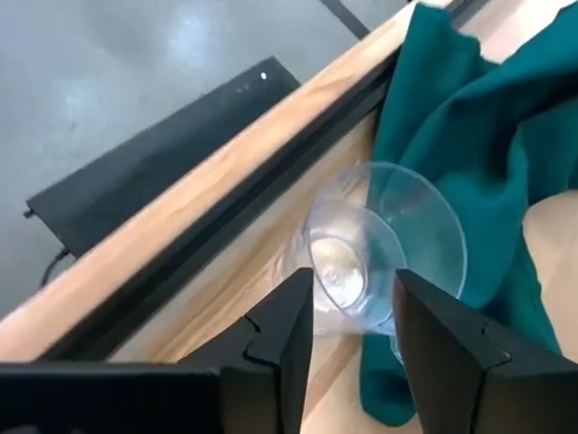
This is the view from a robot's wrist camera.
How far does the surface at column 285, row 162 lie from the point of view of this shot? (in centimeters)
approx. 23.0 cm
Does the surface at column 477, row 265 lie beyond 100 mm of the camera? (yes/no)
yes
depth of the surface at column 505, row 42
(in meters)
approx. 0.337 m
